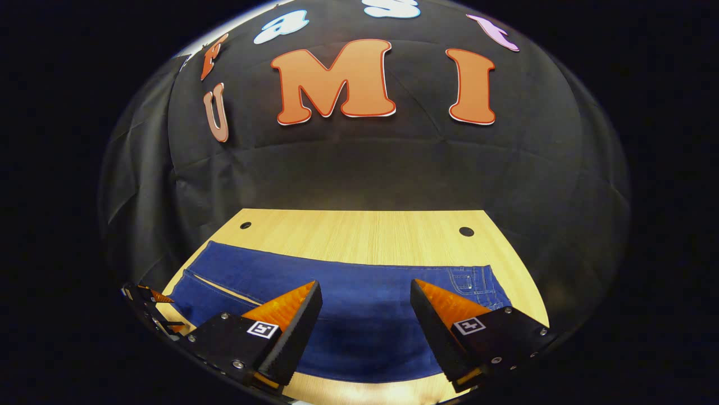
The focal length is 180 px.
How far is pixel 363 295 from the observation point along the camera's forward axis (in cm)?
33.7

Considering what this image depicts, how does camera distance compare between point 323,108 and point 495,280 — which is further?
point 323,108

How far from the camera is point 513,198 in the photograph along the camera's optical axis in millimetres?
509

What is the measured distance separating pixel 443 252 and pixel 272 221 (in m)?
0.598

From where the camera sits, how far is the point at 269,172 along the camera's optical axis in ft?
1.846

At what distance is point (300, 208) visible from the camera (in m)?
0.663

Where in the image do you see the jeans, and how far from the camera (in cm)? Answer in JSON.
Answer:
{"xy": [359, 298], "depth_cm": 33.0}

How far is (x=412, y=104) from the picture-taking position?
376 mm

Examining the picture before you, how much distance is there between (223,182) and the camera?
2.059 feet

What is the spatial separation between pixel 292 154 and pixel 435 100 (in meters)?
0.447

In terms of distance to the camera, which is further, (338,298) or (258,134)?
(258,134)

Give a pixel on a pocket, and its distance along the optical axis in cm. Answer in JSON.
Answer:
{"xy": [477, 281], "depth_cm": 32.5}

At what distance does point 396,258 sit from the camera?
440 millimetres

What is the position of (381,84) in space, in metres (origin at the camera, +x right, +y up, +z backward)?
(0.051, 0.346, -0.350)

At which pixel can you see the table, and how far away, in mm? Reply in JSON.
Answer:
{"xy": [359, 230], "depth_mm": 558}

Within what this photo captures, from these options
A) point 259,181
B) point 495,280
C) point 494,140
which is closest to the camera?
point 495,280

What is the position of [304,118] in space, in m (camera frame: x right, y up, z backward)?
(-0.155, 0.274, -0.423)

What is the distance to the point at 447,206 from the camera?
584mm

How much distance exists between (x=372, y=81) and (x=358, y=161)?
0.264 m

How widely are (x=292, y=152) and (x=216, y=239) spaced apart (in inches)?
19.49
